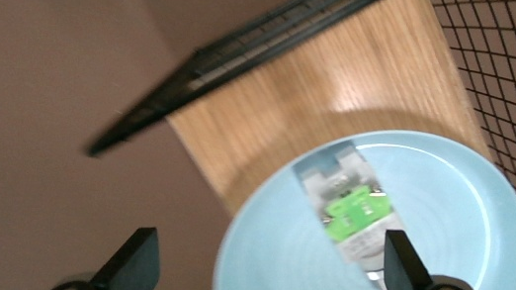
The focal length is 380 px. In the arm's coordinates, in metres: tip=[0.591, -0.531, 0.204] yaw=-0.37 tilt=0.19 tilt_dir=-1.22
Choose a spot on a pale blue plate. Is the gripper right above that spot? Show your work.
Pale blue plate: at (285, 285)
Going straight down, the gripper lands at: (265, 198)
Gap right in the picture ≈ 0.010 m
Gap up in the picture ≈ -0.061 m
Picture right, in the arm's axes = (cos(yaw), sin(yaw)) = (cos(-0.37), sin(-0.37)) = (0.932, -0.362)
Picture up, in the arm's axes = (-sin(yaw), cos(yaw)) = (0.362, 0.932)
Move = gap right × picture right + gap up × picture up = 0.010 × (0.932, -0.362) + (-0.061) × (0.362, 0.932) = (-0.013, -0.060) m
Goal = tip + move = (0.591, -0.531) + (-0.013, -0.060) = (0.578, -0.591) m
Distance to move = √((-0.013)² + (-0.060)²) = 0.061 m
Lined up (within 0.02 m)? 0.061 ≥ 0.02, so no
